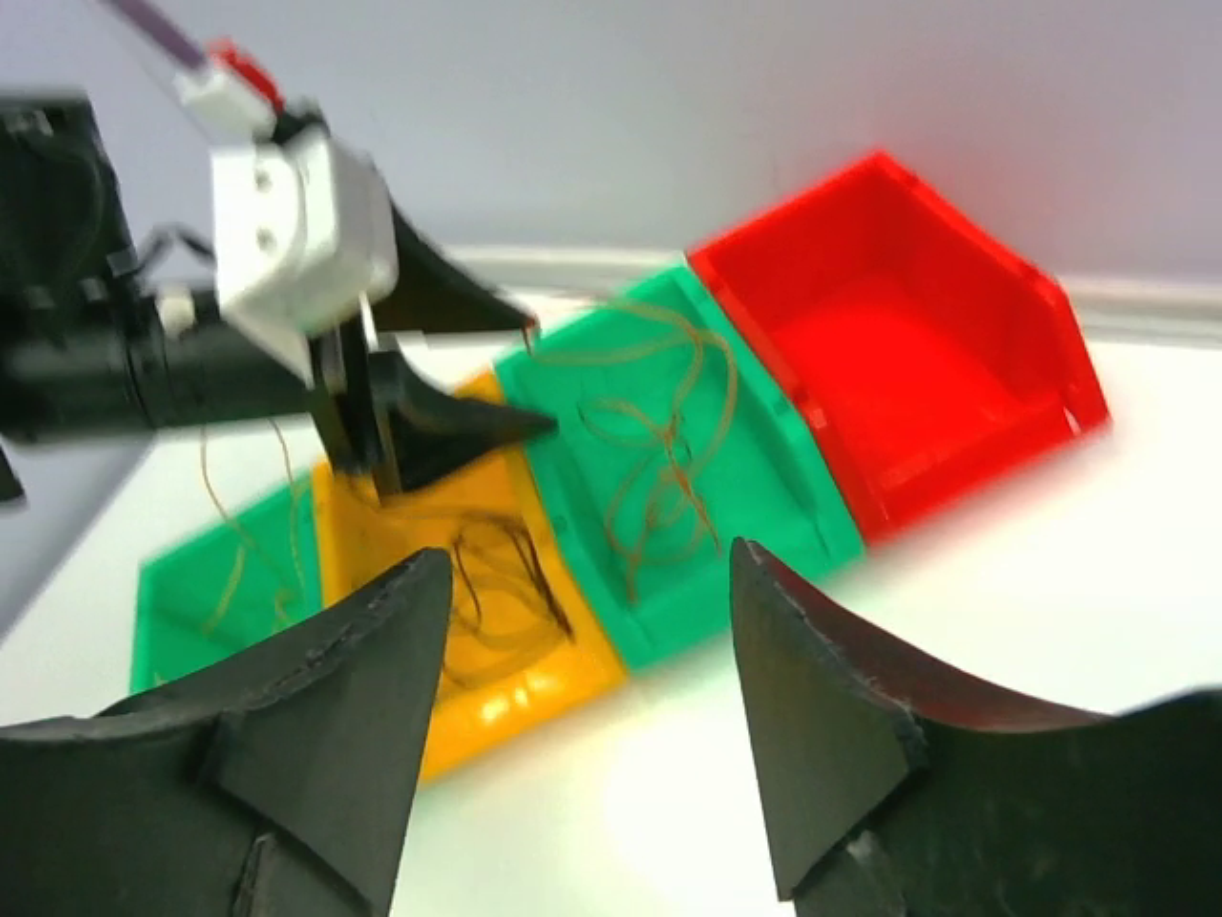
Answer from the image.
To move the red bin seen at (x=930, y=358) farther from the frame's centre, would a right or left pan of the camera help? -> Left.
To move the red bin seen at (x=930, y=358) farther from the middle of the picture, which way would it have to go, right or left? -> Right.
